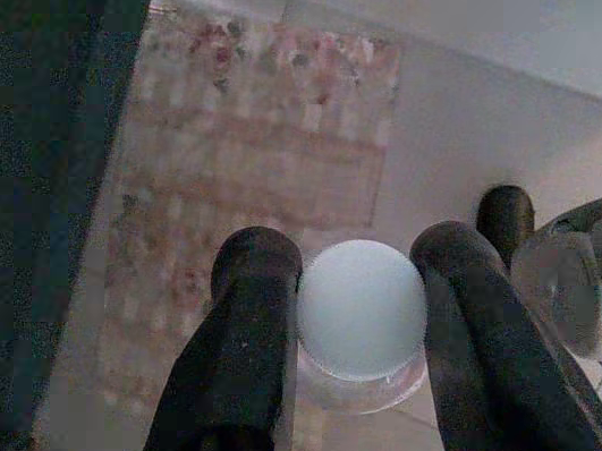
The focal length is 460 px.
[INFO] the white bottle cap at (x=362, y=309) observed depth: 3.5 in
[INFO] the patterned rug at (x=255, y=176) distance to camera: 26.6 in
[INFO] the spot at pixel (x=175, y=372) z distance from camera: 2.5 in
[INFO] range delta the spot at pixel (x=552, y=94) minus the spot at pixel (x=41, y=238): -4.0 in
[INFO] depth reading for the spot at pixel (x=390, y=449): 25.8 in
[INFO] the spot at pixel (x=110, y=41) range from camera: 25.7 in
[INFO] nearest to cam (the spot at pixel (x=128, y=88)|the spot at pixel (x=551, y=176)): the spot at pixel (x=551, y=176)
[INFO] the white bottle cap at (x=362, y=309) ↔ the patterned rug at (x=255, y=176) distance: 23.5 in
